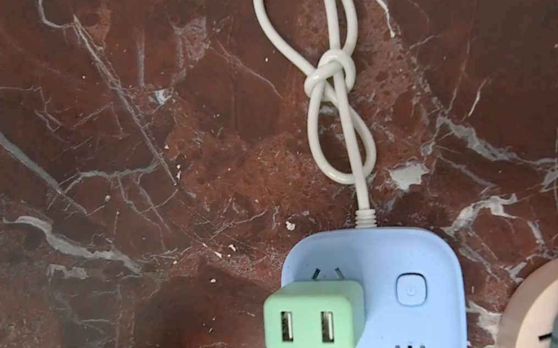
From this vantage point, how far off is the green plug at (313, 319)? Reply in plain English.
Looks like 15.1 centimeters.
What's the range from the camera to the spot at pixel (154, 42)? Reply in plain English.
It's 28.0 centimeters away.
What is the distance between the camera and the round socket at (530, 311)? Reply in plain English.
16.7 centimeters or so.
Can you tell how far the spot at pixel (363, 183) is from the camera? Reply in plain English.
Its depth is about 20.8 centimeters.
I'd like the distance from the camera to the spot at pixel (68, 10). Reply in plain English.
About 30.5 centimeters from the camera.
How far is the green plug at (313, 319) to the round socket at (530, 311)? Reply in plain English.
Close to 11.1 centimeters.
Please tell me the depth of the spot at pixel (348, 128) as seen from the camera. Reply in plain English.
That's 21.7 centimeters.
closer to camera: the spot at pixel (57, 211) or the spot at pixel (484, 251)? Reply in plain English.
That's the spot at pixel (484, 251).
